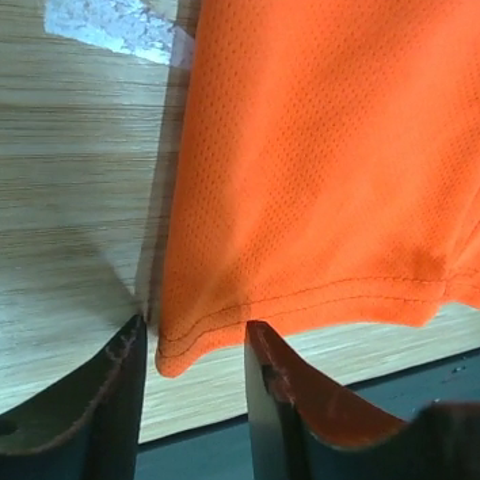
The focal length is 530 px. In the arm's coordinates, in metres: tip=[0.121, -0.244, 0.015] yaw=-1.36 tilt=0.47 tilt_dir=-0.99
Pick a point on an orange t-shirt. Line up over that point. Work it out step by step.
Orange t-shirt: at (412, 138)
Where the gripper would land: (195, 325)
Offset right in the picture ≈ 0.067 m
Offset up in the picture ≈ 0.042 m
Picture right, in the arm's axes = (cos(yaw), sin(yaw)) = (cos(-1.36), sin(-1.36)) = (0.209, -0.978)
Picture up, in the arm's axes = (-sin(yaw), cos(yaw)) = (0.978, 0.209)
Move = offset right * picture right + offset up * picture up = 0.067 * (0.209, -0.978) + 0.042 * (0.978, 0.209) = (0.055, -0.057) m
Target = tip + move = (0.121, -0.244) + (0.055, -0.057) = (0.176, -0.301) m
Distance to move = sqrt(0.055^2 + (-0.057)^2) = 0.079 m
Lined up already (within 0.02 m)? 0.079 >= 0.02, so no
